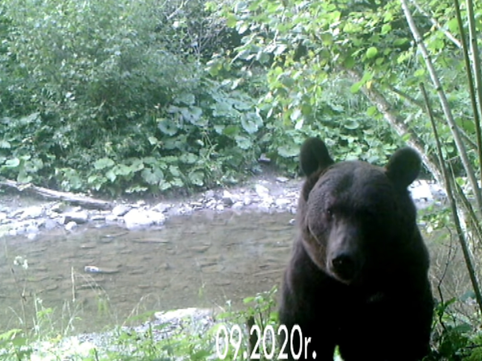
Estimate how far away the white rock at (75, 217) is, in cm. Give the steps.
Opposite edges: (63, 217), (88, 217)
Physical size ~ 36.4 cm
Apparent size = 88 - 63 = 25 px
Focal length ~ 680 px
Depth = focal length * physical size / apparent size = 680 * 36.4 / 25 = 990.1 cm
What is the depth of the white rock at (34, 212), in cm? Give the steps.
Opposite edges: (22, 213), (44, 211)
Physical size ~ 31.6 cm
Apparent size = sqrt((44 - 22)**2 + (213 - 211)**2) = 22 px
Depth = focal length * physical size / apparent size = 680 * 31.6 / 22 = 976.7 cm
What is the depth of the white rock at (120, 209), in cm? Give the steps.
Opposite edges: (112, 209), (131, 209)
Physical size ~ 28.1 cm
Apparent size = 131 - 112 = 19 px
Depth = focal length * physical size / apparent size = 680 * 28.1 / 19 = 1005.7 cm
